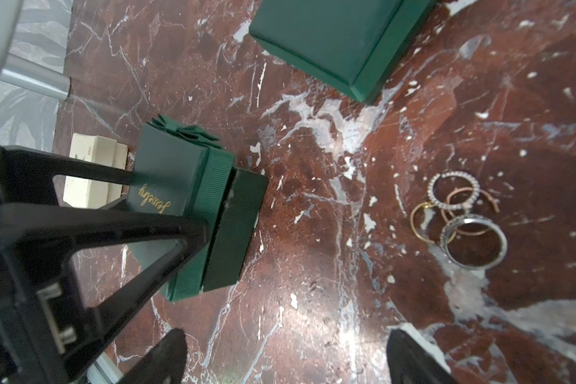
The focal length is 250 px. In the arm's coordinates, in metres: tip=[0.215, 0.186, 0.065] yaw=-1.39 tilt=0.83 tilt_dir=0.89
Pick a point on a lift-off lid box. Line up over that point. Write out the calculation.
Lift-off lid box: pixel (238, 225)
Going straight down, the gripper lands at: (343, 305)
Error right in the image ≈ -0.066 m
Error up in the image ≈ 0.043 m
Image right, in the arm's axes = (cos(yaw), sin(yaw)) = (cos(-1.39), sin(-1.39)) = (0.180, -0.984)
Image up, in the arm's axes = (-sin(yaw), cos(yaw)) = (0.984, 0.180)
Move = error right × image right + error up × image up = -0.066 × (0.180, -0.984) + 0.043 × (0.984, 0.180) = (0.030, 0.073) m
New position = tip + move = (0.215, 0.186) + (0.030, 0.073) = (0.245, 0.259) m
Length of the move = √(0.030² + 0.073²) = 0.079 m
Lined up before the move (within 0.02 m)? 0.079 ≥ 0.02, so no
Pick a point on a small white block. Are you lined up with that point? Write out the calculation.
Small white block: pixel (93, 151)
Going straight down, the gripper lands at: (343, 305)
Error right in the image ≈ -0.279 m
Error up in the image ≈ 0.123 m
Image right, in the arm's axes = (cos(yaw), sin(yaw)) = (cos(-1.39), sin(-1.39)) = (0.180, -0.984)
Image up, in the arm's axes = (-sin(yaw), cos(yaw)) = (0.984, 0.180)
Move = error right × image right + error up × image up = -0.279 × (0.180, -0.984) + 0.123 × (0.984, 0.180) = (0.071, 0.297) m
New position = tip + move = (0.215, 0.186) + (0.071, 0.297) = (0.286, 0.483) m
Length of the move = √(0.071² + 0.297²) = 0.305 m
Lined up (within 0.02 m)? 0.305 ≥ 0.02, so no
